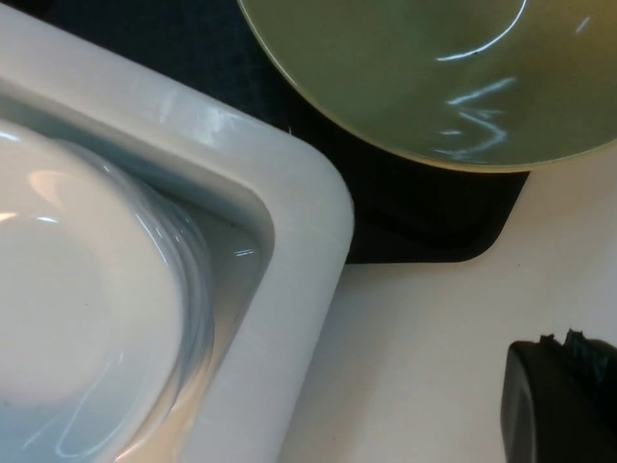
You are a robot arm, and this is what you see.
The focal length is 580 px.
Give me the range from the camera to the white table located at (425, 321). (Unit: centimeters) Tell me briefly. Answer: It's 30.3 cm away.
In terms of distance from the camera, does point (312, 89) exceed the smaller white container located at (303, 212)? Answer: yes
What's the straight distance from the smaller white container located at (303, 212) over to the white table located at (425, 321) (centimeters)? Tell me briefly. Answer: About 16.4 cm, straight-line.
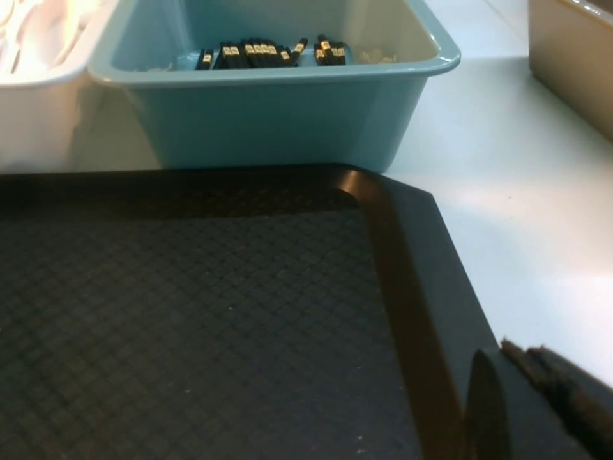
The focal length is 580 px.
Give me the range from the camera to the tray located at (136, 306). (Unit: centimeters) Tell me briefly. Answer: It's 30.8 cm away.
In terms of distance from the camera, does point (65, 34) exceed point (287, 438)? Answer: yes
What's the straight distance from point (446, 85) over to the tray located at (136, 306) (centimeters)? Tell me briefly. Answer: About 37.2 cm, straight-line.
